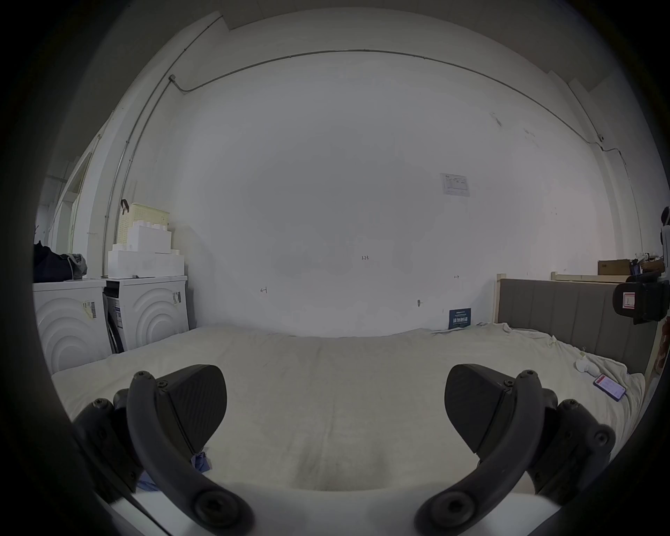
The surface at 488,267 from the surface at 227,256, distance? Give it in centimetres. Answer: approximately 182.3 cm
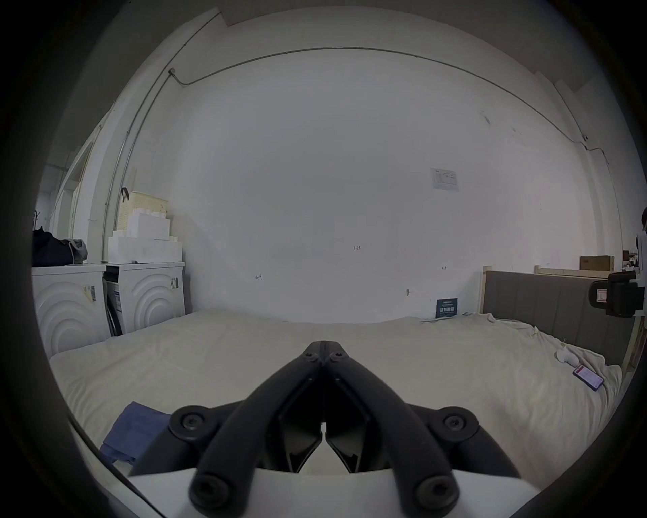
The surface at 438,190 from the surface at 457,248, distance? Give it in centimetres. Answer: approximately 42.5 cm
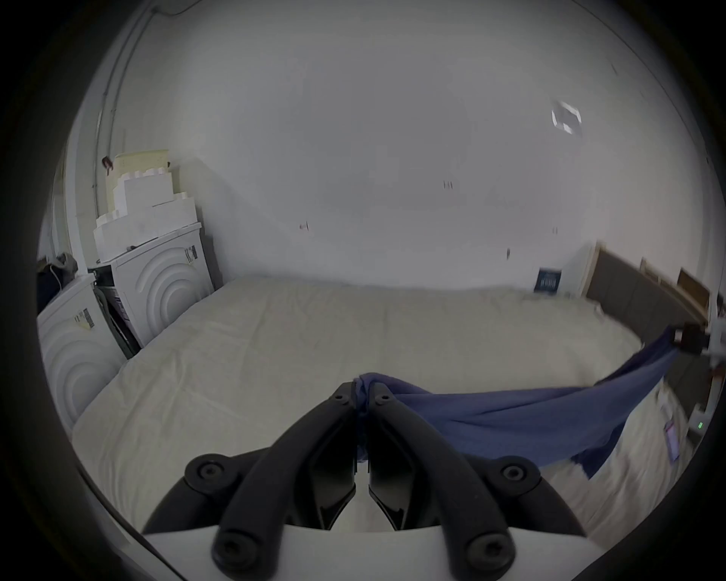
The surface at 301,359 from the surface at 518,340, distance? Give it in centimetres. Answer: approximately 66.8 cm
